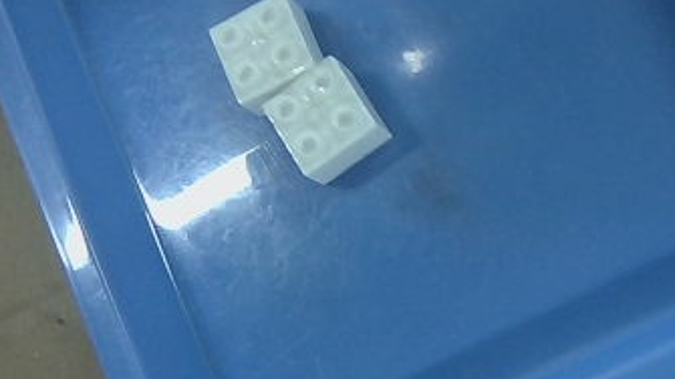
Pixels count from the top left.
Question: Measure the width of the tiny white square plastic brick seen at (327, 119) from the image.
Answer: 0.033 m

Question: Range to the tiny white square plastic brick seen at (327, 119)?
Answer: 0.332 m

